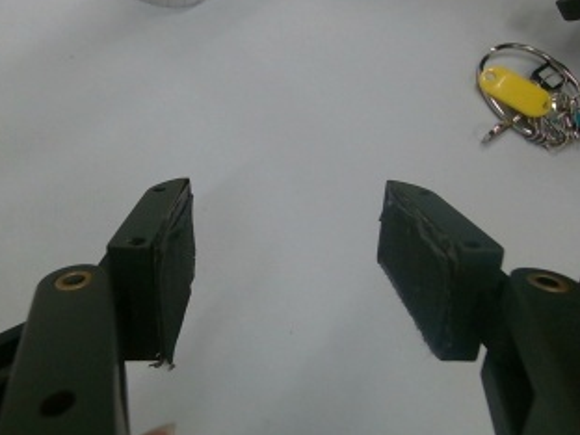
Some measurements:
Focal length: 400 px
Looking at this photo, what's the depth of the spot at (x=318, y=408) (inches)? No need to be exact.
approximately 6 in

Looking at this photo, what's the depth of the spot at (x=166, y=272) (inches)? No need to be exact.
approximately 3 in

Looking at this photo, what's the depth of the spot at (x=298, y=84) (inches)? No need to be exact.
approximately 9 in

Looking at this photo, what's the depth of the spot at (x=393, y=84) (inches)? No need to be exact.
approximately 10 in

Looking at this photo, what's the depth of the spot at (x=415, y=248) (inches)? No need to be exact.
approximately 4 in

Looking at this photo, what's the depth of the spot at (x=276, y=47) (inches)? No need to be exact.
approximately 9 in

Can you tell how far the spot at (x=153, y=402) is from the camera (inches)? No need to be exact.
approximately 6 in

